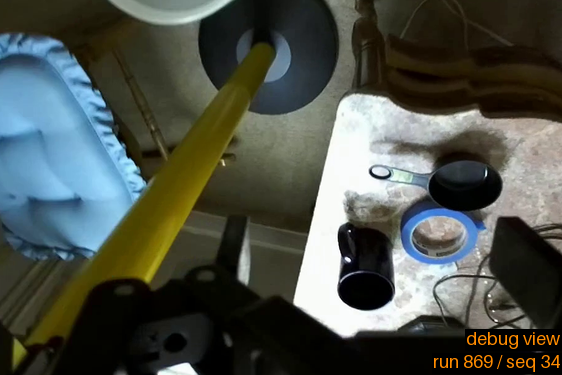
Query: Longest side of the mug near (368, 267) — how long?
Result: 12.3 centimetres
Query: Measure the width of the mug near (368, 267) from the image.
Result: 7.6 centimetres
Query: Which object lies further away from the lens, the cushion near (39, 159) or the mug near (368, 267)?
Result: the cushion
